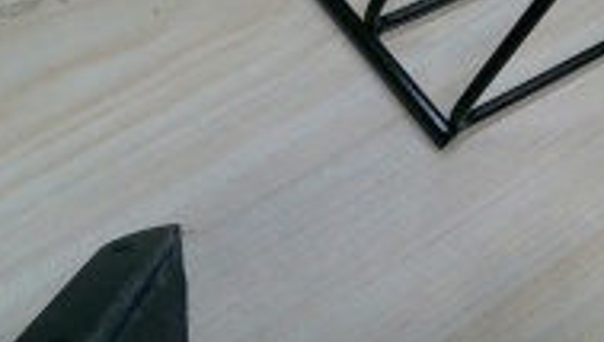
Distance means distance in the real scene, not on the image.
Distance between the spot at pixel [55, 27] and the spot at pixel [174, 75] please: About 1.2 in
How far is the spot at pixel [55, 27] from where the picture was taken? About 6.7 in
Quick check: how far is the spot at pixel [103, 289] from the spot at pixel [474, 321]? About 3.2 in
